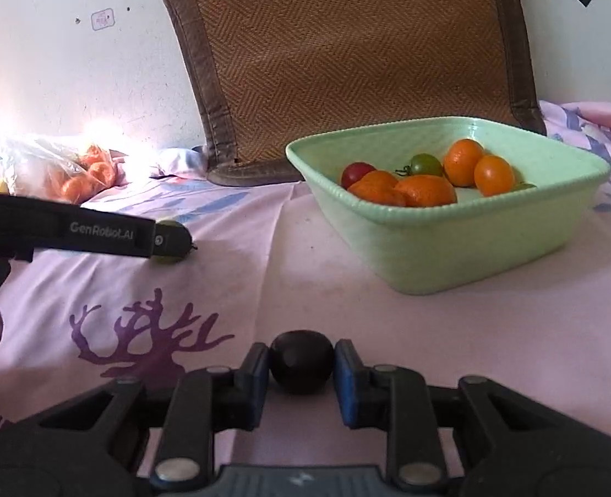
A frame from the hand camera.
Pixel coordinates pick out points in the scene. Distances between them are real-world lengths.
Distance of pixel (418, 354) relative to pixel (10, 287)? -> 29.4 cm
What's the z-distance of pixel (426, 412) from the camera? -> 7.5 cm
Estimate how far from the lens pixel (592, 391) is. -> 12.7 cm
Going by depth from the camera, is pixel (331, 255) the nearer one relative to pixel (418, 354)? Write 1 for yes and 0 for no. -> 0
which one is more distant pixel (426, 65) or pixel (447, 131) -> Pixel (426, 65)
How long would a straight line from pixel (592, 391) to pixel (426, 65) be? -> 37.1 cm
